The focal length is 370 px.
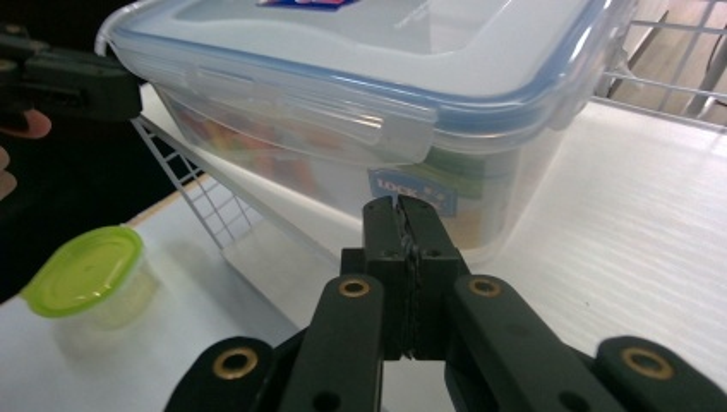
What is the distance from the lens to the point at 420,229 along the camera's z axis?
0.091 m

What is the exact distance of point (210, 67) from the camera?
15.3cm

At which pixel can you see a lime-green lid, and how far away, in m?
(91, 277), 0.353 m

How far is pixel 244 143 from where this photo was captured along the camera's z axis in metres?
0.184

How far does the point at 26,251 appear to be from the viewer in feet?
3.311

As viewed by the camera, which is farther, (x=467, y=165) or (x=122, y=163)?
(x=122, y=163)

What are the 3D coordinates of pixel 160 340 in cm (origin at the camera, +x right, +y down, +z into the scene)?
(-19.8, 13.2, 36.3)

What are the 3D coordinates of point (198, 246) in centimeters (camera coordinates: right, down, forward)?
(-19.6, 4.8, 44.2)

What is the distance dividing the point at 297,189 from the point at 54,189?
1168mm

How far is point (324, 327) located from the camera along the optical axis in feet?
0.199

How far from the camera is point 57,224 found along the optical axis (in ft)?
3.410

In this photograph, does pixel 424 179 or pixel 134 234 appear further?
pixel 134 234

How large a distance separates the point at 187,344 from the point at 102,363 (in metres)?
0.086

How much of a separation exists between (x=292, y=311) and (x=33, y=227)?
1062 mm

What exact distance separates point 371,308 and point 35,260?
1.329 meters

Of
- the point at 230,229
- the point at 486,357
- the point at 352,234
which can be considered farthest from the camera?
the point at 230,229

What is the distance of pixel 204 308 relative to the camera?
381 mm

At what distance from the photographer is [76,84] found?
0.624 feet
